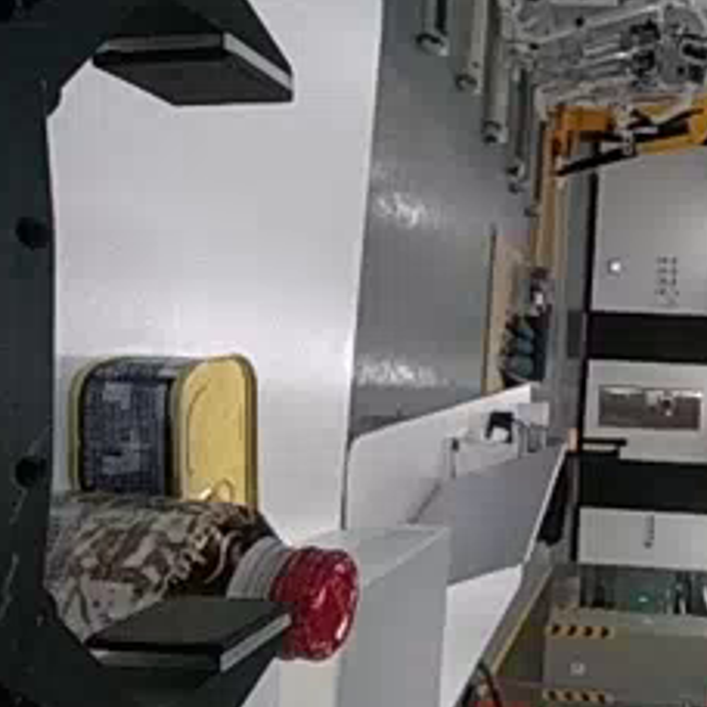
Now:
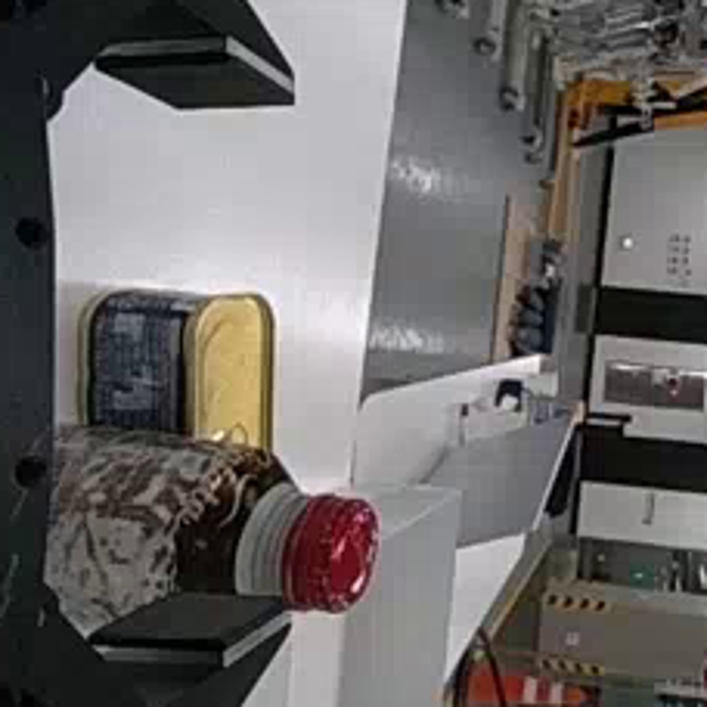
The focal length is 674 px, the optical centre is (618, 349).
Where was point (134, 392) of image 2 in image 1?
[124, 456]
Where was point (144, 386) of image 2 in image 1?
[133, 450]
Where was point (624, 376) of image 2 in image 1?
[618, 400]
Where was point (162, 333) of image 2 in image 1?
[149, 399]
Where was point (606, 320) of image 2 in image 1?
[597, 345]
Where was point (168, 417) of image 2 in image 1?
[157, 477]
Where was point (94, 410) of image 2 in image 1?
[86, 476]
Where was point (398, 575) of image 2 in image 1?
[385, 617]
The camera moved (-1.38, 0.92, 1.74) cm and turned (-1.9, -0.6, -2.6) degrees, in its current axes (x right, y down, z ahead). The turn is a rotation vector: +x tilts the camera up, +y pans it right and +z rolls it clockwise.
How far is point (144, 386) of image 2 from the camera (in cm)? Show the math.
In image 1: (133, 450)
Lens distortion: small
Without the rotation = (133, 450) rotated by (1.9, 0.6, 2.6) degrees = (142, 405)
Parallax in y = 405 − 386 = 19 px
Pixels from centre = 405 − 349 = 56 px
Depth = (focal length × move down − pixels from centre × move ahead) / parallax = (674 × 0.92 − 56 × 1.74) / 19 = (620.08 − 97.44) / 19 = 522.64 / 19 = 27.5 cm
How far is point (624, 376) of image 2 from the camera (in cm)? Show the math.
In image 1: (618, 400)
Lens distortion: small
Without the rotation = (618, 400) rotated by (1.9, 0.6, 2.6) degrees = (623, 378)
Parallax in y = 378 − 376 = 2 px, too small to triangulate
Depth ≈ 758.8 cm
